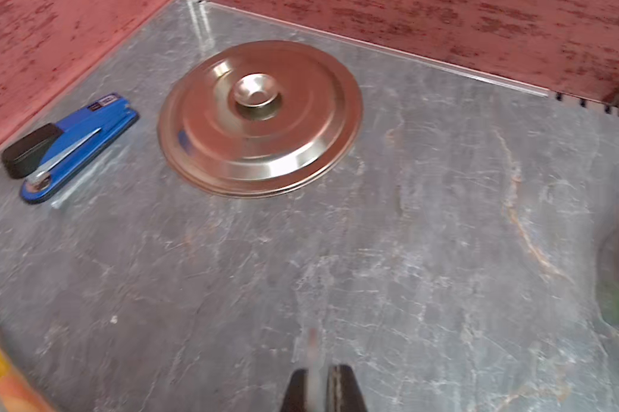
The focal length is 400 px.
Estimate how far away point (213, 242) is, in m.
0.419
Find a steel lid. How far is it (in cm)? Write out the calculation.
Pixel: (262, 115)
Edge pixels: (159, 118), (360, 118)
Size in pixels = 360 - 159 = 201 px
True size ≈ 26.1 cm
Distance = focal length * true size / size in pixels = 400 * 26.1 / 201 = 51.9 cm
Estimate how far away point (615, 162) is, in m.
0.459
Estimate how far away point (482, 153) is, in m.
0.474
